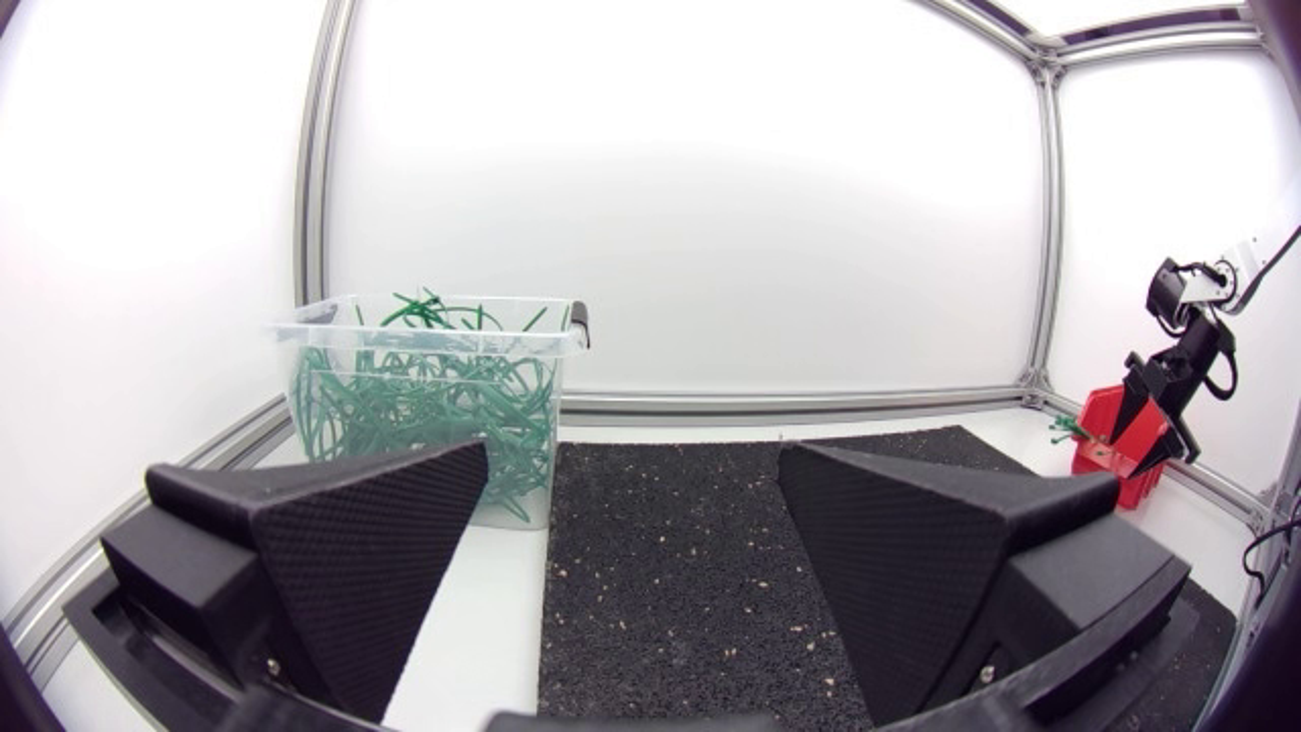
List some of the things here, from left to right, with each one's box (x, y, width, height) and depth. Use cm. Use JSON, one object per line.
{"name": "clear plastic bin", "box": [274, 291, 313, 238], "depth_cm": 30.9}
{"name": "black speckled rubber mat", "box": [539, 427, 675, 303], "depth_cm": 29.4}

